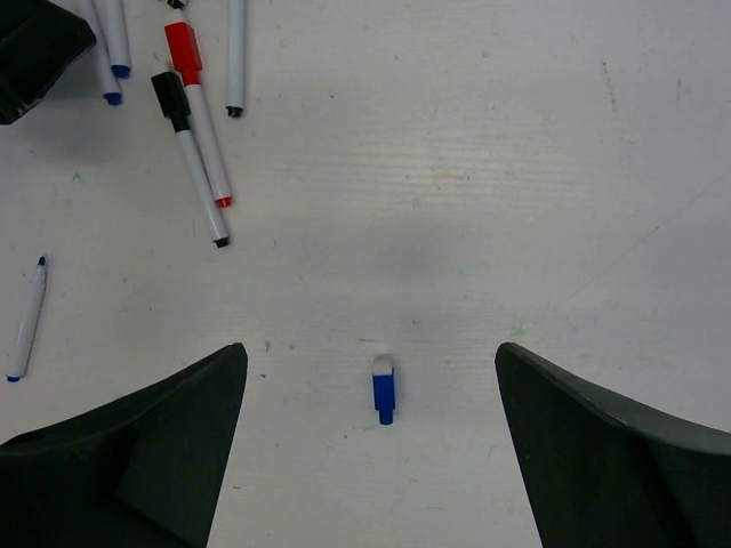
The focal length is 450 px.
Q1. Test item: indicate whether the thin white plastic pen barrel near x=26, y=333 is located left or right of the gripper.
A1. left

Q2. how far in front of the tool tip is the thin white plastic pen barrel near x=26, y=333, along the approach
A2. 7.8 centimeters

